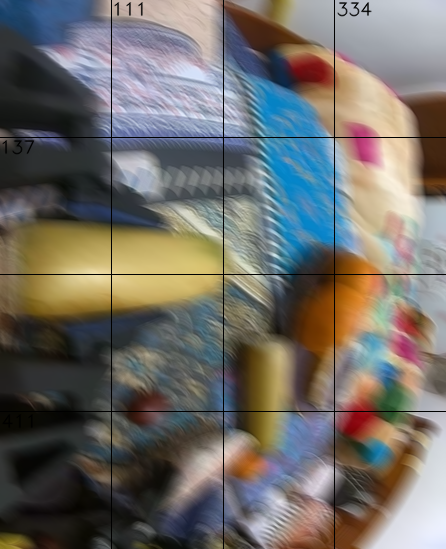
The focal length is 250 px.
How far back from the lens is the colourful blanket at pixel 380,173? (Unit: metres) 0.430 m
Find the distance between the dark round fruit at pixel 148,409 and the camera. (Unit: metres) 0.122 m
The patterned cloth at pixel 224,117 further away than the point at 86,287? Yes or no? yes
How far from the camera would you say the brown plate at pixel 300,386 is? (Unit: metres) 0.228 m
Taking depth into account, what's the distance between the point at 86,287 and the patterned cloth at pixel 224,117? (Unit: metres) 0.157 m
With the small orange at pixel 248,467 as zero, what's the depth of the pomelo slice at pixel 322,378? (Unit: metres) 0.051 m
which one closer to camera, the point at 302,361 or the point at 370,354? the point at 302,361
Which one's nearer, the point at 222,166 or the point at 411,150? the point at 222,166
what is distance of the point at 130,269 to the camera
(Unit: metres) 0.089 m
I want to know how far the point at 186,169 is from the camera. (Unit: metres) 0.144 m
